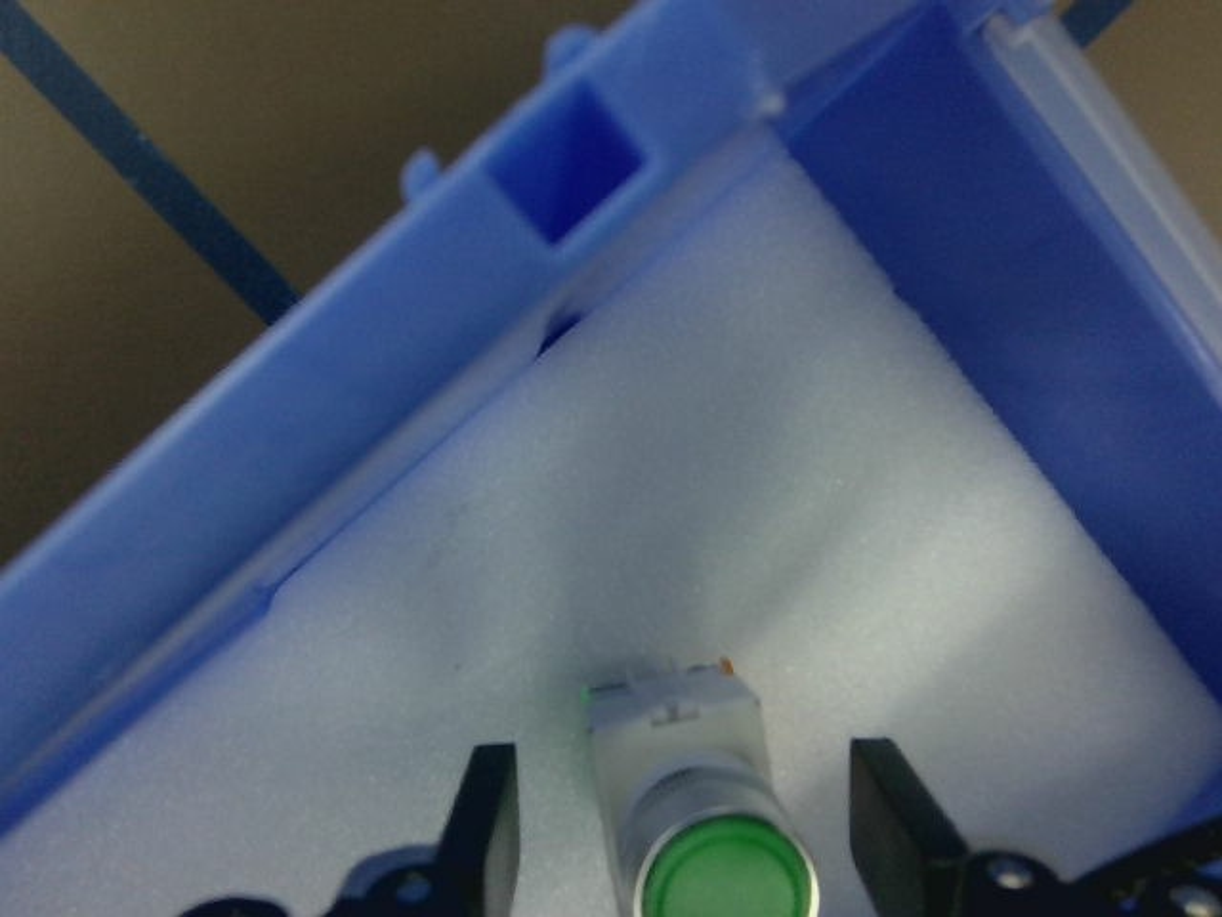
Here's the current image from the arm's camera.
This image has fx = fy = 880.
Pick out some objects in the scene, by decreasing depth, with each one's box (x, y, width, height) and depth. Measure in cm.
1. white foam sheet: [0, 149, 1222, 768], 20.5 cm
2. green push button: [642, 816, 169, 101], 13.8 cm

